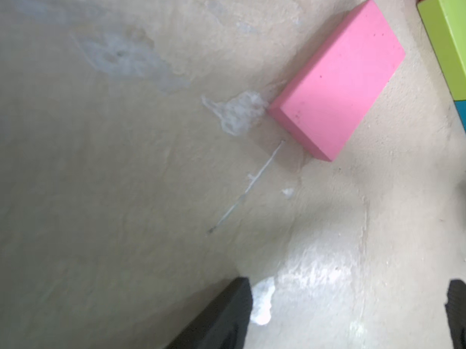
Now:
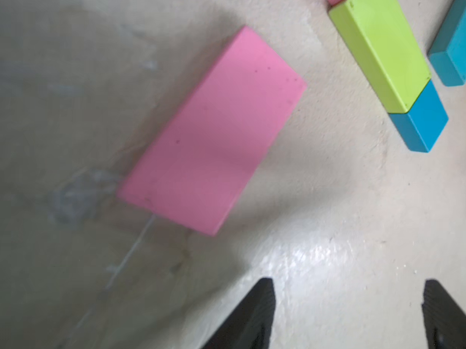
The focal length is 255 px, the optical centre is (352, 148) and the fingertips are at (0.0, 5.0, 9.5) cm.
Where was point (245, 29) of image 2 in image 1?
[370, 1]
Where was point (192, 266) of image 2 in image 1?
[302, 193]
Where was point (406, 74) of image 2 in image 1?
out of view
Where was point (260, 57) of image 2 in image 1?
[378, 24]
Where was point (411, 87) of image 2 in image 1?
out of view
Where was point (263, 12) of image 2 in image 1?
out of view
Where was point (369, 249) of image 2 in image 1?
[429, 224]
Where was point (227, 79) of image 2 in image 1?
[355, 36]
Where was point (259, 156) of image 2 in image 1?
[369, 104]
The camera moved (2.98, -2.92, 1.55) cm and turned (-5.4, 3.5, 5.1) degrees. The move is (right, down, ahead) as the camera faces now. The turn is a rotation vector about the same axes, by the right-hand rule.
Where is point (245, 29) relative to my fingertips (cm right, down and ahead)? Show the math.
In image 1: (370, 1)
Lens distortion: small
Corrected for the turn = (370, 1) rotated by (5.4, -3.5, -5.1) degrees = (340, -33)
Shift in x = 340 − 245 = 95 px
Pixels from centre = 340 − 352 = -12 px
Depth = (focal length × move right − pixels from centre × move ahead) / shift = (255 × 2.98 − (-12) × 1.55) / 95 = (759.9 − (-18.6)) / 95 = 778.5 / 95 = 8.2 cm
Right of the camera ≈ -3.4 cm
Down from the camera ≈ -3.6 cm
From the fingertips = (right, down, depth) − fingertips = (-3.4, -3.6, 8.2) − (0.0, 5.0, 9.5) = (-3.4, -8.6, -1.3) cm
Is that point where the fingertips would close? no
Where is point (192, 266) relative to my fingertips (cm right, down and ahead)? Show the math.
In image 1: (302, 193)
Lens distortion: small
Corrected for the turn = (302, 193) rotated by (5.4, -3.5, -5.1) degrees = (290, 174)
Shift in x = 290 − 192 = 98 px
Pixels from centre = 290 − 352 = -62 px
Depth = (focal length × move right − pixels from centre × move ahead) / shift = (255 × 2.98 − (-62) × 1.55) / 98 = (759.9 − (-96.1)) / 98 = 856 / 98 = 8.7 cm
Right of the camera ≈ -5.5 cm
Down from the camera ≈ 3.8 cm
From the fingertips = (right, down, depth) − fingertips = (-5.5, 3.8, 8.7) − (0.0, 5.0, 9.5) = (-5.5, -1.2, -0.8) cm
Is that point where the fingertips would close? no
